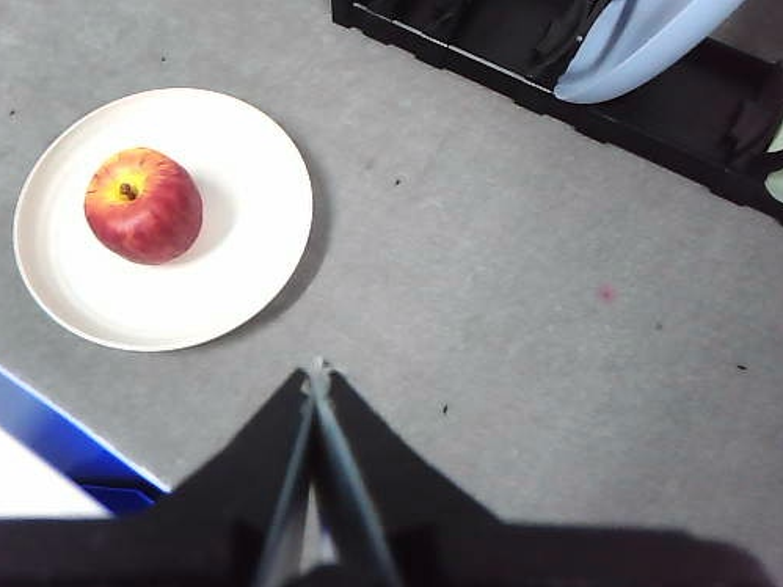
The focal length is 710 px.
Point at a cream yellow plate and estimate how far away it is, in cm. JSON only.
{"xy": [242, 234], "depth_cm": 49.0}
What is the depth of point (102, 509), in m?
0.422
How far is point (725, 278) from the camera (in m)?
0.471
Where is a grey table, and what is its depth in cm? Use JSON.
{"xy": [468, 251], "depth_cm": 48.5}
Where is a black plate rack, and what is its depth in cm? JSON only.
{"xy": [499, 14], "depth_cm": 56.7}
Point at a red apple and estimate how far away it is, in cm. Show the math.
Location: (143, 204)
Edges: (94, 173), (194, 240)
Span in the image = √((194 − 94)² + (240 − 173)²) = 120 px
Real span ≈ 7.5 cm
Distance = focal length × real span ÷ span in the image = 710 × 7.5 ÷ 120 = 44.4 cm
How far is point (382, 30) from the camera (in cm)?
55.4
